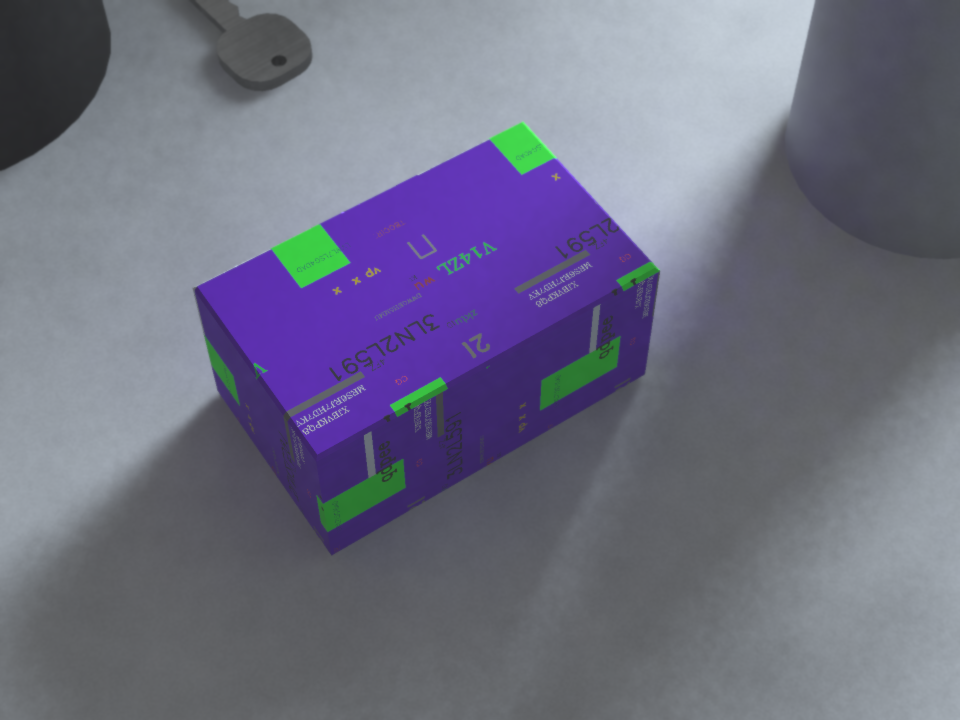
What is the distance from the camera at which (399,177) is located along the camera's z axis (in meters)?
0.40

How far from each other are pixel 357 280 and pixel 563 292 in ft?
0.14

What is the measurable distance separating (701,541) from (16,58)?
0.19 meters

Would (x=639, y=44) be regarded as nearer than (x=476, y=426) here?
No

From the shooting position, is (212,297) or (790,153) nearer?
(212,297)

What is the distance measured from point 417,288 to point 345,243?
1.9 cm

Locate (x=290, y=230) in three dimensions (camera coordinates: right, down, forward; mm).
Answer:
(-45, -31, 387)

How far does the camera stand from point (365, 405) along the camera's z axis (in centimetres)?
31.3

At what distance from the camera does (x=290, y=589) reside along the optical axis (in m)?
0.34

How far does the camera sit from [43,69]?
38.7 centimetres

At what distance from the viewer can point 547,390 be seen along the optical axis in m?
0.34

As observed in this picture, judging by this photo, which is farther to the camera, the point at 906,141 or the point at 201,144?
the point at 201,144

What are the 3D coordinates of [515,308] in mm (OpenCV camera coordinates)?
(7, -10, 326)

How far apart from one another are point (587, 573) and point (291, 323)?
0.260 ft

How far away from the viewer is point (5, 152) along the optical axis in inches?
15.53

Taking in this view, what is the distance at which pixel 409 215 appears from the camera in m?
0.34

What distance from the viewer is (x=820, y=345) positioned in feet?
1.21
